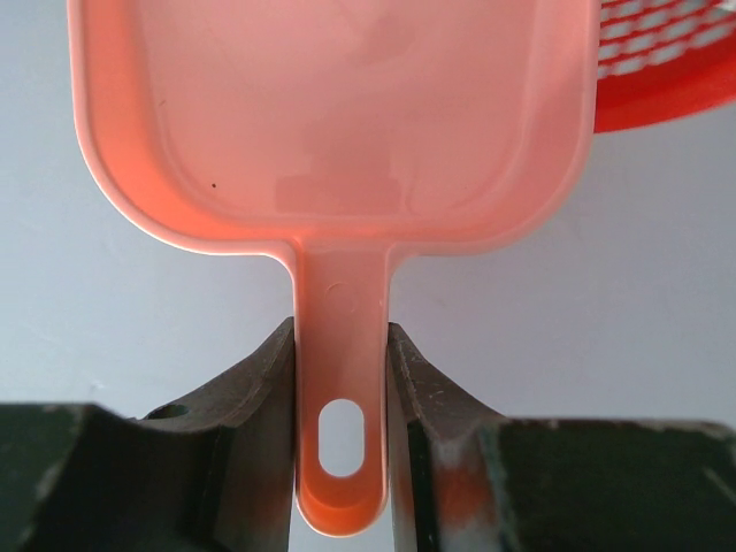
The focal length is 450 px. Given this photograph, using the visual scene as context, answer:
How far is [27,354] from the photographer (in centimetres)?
25.2

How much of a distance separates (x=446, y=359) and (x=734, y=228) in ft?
0.641

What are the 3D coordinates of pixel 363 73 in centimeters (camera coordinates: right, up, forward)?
(-0.1, 6.5, 14.2)

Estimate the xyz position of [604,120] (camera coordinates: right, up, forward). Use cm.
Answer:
(7.7, 5.1, 14.4)

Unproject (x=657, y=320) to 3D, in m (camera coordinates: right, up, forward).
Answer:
(0.165, -0.024, 0.254)

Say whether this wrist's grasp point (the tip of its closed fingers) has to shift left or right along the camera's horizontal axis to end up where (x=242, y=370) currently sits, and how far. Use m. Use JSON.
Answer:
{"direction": "left", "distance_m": 0.021}

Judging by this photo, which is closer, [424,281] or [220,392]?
[220,392]

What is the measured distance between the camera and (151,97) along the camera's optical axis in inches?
5.52

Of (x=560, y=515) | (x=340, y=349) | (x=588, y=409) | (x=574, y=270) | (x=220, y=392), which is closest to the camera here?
(x=560, y=515)

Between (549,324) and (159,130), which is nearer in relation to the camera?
(159,130)

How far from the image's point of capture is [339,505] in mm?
126

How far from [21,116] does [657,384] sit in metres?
0.432

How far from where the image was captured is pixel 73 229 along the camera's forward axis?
27.5 cm

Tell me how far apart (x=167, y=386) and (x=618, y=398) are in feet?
0.805

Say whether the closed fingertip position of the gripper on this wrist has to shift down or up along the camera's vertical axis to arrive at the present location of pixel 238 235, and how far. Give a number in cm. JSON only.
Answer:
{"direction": "up", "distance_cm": 3.1}

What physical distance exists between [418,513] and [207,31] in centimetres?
14.6

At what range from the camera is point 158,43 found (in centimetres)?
13.9

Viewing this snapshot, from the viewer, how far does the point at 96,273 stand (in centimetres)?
26.6

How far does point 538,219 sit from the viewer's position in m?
0.126

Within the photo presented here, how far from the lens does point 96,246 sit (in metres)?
0.271

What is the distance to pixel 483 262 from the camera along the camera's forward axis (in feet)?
0.863

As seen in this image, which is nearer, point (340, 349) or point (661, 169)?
point (340, 349)

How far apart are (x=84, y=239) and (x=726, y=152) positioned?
1.333 ft

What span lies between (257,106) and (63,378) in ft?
0.669

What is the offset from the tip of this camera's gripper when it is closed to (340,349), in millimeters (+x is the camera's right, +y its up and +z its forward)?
(-1, -2, -23)

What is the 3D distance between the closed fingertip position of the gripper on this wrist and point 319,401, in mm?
30

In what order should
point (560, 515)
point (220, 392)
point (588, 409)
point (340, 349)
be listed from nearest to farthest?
point (560, 515)
point (220, 392)
point (340, 349)
point (588, 409)
